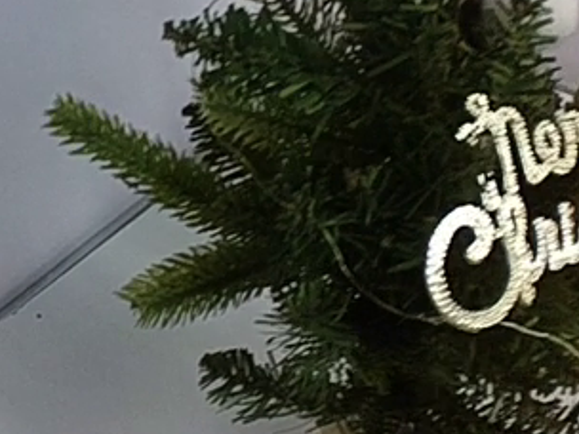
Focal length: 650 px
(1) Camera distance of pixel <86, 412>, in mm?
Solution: 476
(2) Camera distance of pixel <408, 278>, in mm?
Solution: 183
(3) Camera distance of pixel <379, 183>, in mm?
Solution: 187
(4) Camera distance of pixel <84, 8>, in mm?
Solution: 498
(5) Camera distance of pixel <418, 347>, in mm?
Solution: 208
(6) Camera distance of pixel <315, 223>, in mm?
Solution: 183
